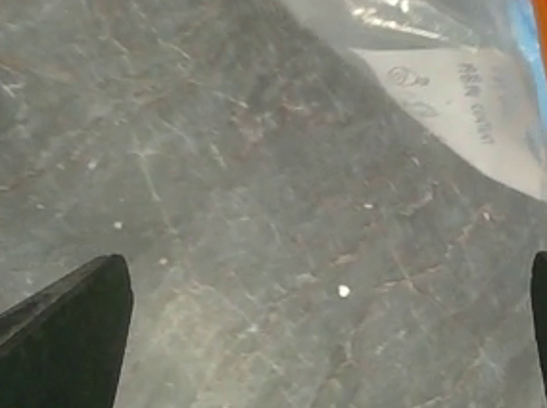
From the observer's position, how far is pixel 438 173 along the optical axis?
48.0cm

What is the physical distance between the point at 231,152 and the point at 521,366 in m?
0.27

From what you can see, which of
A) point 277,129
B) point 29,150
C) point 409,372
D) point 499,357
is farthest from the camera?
point 499,357

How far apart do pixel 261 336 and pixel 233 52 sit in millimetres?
142

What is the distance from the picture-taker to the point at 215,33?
14.74 inches

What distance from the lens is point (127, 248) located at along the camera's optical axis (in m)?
0.32

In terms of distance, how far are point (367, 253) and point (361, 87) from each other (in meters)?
0.10

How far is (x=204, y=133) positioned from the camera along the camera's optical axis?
35.8 centimetres

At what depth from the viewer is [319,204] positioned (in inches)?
15.79

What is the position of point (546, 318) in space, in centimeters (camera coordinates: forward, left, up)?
(13.5, -5.0, -2.1)

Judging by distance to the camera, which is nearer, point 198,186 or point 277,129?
point 198,186

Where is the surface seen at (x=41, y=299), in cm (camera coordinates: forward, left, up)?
(12.3, 3.7, -1.5)

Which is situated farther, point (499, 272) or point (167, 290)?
point (499, 272)

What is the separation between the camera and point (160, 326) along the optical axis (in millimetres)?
324

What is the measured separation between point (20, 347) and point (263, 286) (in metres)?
0.27

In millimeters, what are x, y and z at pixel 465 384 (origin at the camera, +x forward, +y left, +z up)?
(457, -118, -111)

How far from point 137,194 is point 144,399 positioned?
0.280ft

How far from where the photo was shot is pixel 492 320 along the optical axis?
48.9 centimetres

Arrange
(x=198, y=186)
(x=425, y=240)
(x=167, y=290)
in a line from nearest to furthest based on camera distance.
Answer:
(x=167, y=290) < (x=198, y=186) < (x=425, y=240)

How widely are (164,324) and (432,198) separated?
21.4 centimetres

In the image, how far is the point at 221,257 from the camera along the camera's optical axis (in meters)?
0.35

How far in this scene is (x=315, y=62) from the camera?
422 mm

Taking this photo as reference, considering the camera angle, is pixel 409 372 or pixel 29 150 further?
pixel 409 372
